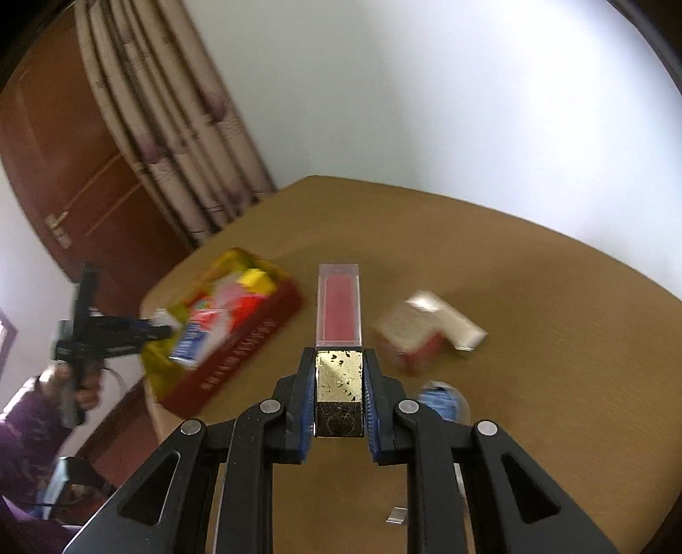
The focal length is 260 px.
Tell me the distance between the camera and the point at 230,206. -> 0.930m, roughly.
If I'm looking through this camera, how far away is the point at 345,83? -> The point at 345,83 sits about 0.388m away.
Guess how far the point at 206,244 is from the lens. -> Estimated at 0.598m.
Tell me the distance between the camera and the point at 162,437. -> The point at 162,437 sits about 0.248m away.
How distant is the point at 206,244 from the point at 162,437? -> That's roughly 0.477m.
